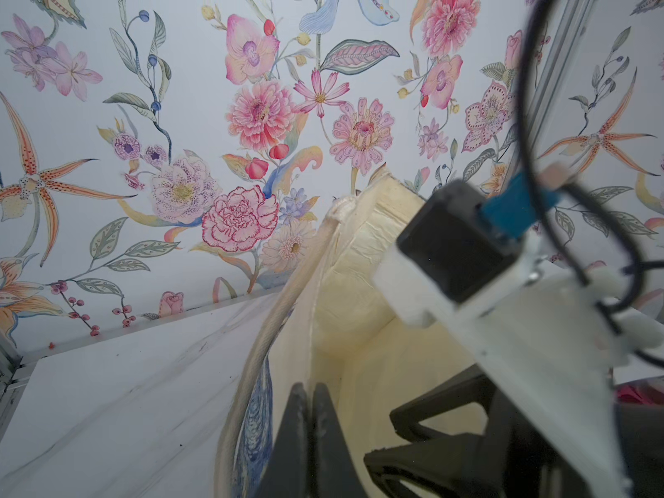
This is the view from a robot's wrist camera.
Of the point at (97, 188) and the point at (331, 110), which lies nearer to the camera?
point at (97, 188)
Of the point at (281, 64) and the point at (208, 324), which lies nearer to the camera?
point at (281, 64)
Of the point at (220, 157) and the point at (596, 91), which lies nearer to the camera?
point at (220, 157)
